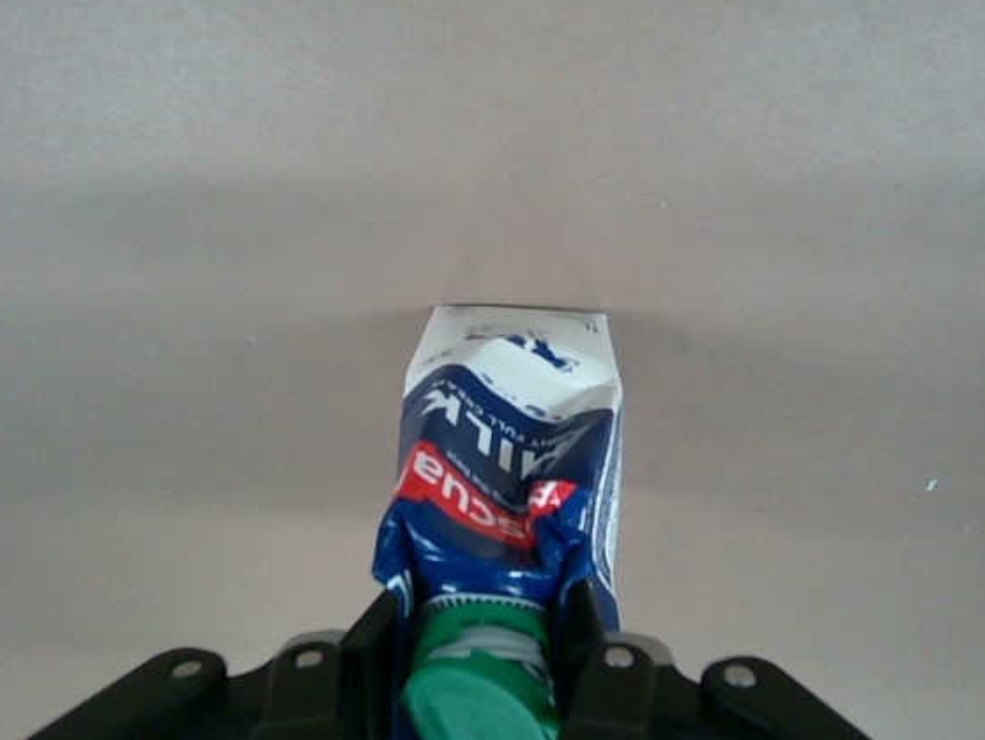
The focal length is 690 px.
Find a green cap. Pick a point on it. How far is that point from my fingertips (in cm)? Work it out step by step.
Where the fingertips would meet: pixel (489, 629), depth: about 16.4 cm
Green cap: pixel (478, 709), depth: about 12.4 cm
Ahead = object depth - fingertip depth = 12.4 - 16.4 = -4.0 cm
Right of the fingertips: about 0.0 cm
Down from the fingertips: about -0.1 cm
Total distance = sqrt(ahead^2 + right^2 + down^2) = sqrt((-4.0)^2 + 0.0^2 + (-0.1)^2) = 4.0 cm
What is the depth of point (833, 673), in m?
0.35
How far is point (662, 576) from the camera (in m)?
0.34
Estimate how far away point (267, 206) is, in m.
0.29
